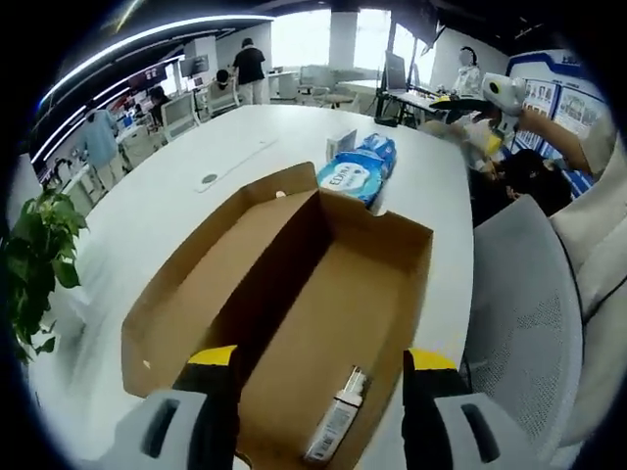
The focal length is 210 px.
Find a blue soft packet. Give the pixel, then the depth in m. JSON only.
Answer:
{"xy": [380, 153], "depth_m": 0.411}

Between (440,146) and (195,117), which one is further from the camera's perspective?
(195,117)

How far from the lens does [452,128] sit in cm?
122.7

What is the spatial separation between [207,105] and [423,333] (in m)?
3.322

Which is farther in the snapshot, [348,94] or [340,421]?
[348,94]

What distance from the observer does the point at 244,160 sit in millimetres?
473

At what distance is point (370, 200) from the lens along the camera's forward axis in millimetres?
344

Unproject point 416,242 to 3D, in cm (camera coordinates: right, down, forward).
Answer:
(11.5, -1.7, 23.7)

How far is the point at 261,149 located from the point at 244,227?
35.4 cm

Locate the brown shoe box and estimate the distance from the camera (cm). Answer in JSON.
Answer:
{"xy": [362, 294], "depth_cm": 26.4}

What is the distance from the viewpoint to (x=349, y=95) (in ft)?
7.387

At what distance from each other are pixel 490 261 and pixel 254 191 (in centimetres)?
43.4

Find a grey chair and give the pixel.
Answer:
(519,323)

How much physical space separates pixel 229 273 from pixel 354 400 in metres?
0.179

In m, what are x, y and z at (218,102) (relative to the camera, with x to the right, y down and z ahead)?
(-1.501, -2.211, 2.060)

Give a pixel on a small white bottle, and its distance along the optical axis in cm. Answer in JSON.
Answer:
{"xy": [336, 423], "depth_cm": 15.0}

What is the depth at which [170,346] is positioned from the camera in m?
0.151

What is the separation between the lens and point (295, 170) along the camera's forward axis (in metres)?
0.262

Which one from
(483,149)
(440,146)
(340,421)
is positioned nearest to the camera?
(340,421)

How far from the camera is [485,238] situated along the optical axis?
1.048 ft

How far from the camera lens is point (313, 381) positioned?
0.655ft
